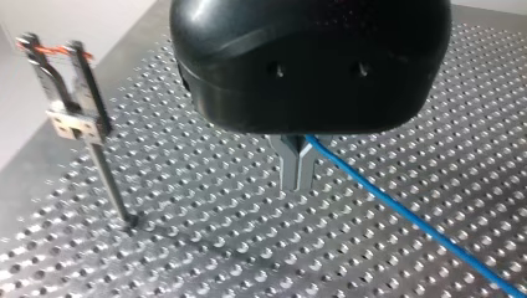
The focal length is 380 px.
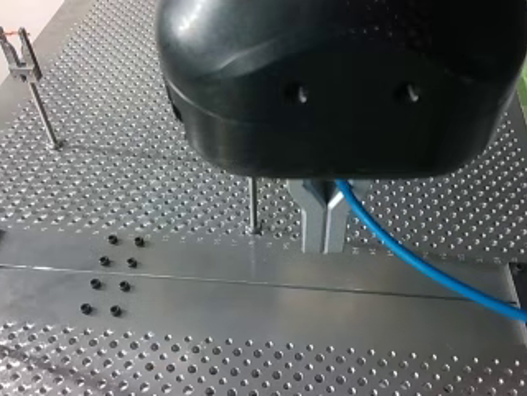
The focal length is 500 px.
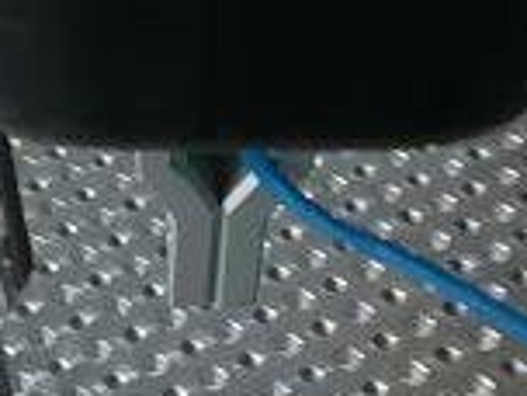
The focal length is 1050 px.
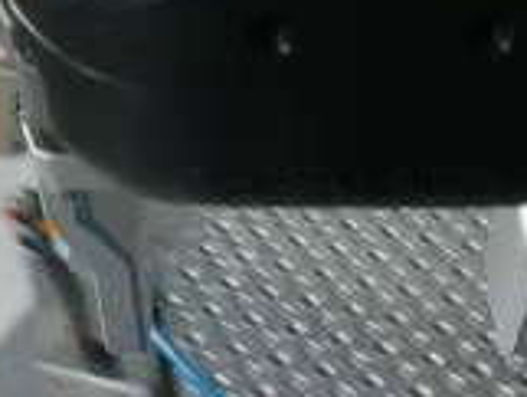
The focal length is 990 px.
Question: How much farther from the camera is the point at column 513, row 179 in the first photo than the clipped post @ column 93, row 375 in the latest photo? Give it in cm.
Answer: 14.1 cm

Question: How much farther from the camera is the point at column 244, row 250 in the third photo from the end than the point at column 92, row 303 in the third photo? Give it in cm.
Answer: 20.7 cm

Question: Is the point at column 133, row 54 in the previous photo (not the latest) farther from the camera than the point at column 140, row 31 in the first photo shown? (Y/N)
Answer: N

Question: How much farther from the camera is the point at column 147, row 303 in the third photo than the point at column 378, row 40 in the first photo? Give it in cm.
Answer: 29.0 cm

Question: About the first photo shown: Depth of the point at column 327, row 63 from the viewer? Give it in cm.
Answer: 7.8 cm

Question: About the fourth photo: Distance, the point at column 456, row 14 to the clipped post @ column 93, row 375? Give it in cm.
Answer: 18.0 cm

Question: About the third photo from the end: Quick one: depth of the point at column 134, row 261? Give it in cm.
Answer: 55.7 cm

